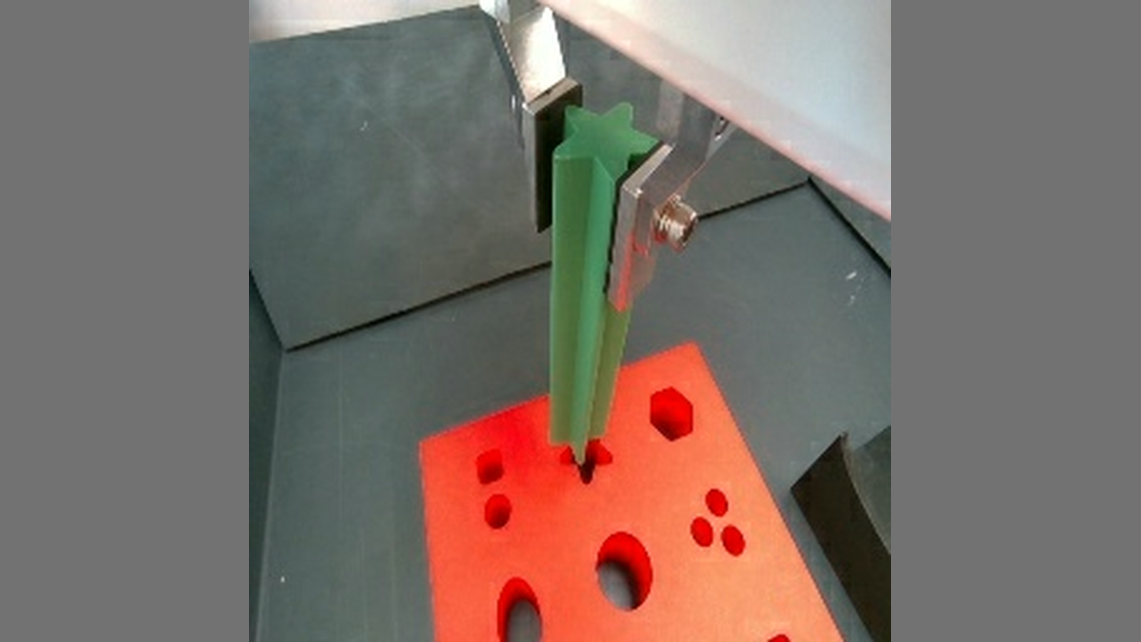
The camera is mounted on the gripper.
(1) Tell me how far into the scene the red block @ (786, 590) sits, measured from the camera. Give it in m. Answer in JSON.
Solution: {"answer_m": 0.244}
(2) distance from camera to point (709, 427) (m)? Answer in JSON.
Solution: {"answer_m": 0.296}
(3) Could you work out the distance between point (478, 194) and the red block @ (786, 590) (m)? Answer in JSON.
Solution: {"answer_m": 0.361}
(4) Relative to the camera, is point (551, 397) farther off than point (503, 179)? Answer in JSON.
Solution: {"answer": false}
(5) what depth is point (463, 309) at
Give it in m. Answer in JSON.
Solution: {"answer_m": 0.412}
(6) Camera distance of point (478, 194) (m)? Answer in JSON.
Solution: {"answer_m": 0.407}
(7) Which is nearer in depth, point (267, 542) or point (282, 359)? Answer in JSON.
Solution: {"answer": "point (267, 542)"}
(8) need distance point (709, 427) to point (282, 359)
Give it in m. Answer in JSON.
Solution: {"answer_m": 0.394}
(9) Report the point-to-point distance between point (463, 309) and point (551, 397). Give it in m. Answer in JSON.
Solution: {"answer_m": 0.246}
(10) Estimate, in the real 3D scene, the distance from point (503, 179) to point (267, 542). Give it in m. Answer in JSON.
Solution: {"answer_m": 0.313}
